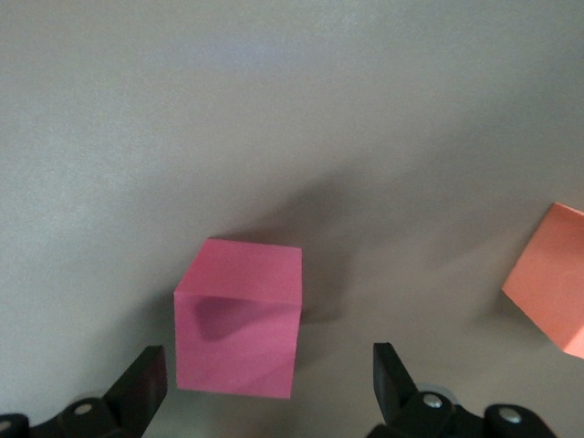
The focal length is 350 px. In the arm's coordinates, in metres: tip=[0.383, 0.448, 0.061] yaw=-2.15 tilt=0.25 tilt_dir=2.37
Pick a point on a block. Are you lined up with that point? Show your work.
Block: at (238, 296)
Going straight down, the gripper lands at: (270, 348)
Error right in the image ≈ -0.013 m
Error up in the image ≈ 0.029 m
Image right, in the arm's axes = (cos(yaw), sin(yaw)) = (cos(-2.15), sin(-2.15)) = (-0.547, -0.837)
Image up, in the arm's axes = (-sin(yaw), cos(yaw)) = (0.837, -0.547)
Move = error right × image right + error up × image up = -0.013 × (-0.547, -0.837) + 0.029 × (0.837, -0.547) = (0.031, -0.005) m
Goal = tip + move = (0.383, 0.448) + (0.031, -0.005) = (0.414, 0.443) m
Distance to move = √(0.031² + (-0.005)²) = 0.031 m
Lined up (within 0.02 m)? 0.031 ≥ 0.02, so no
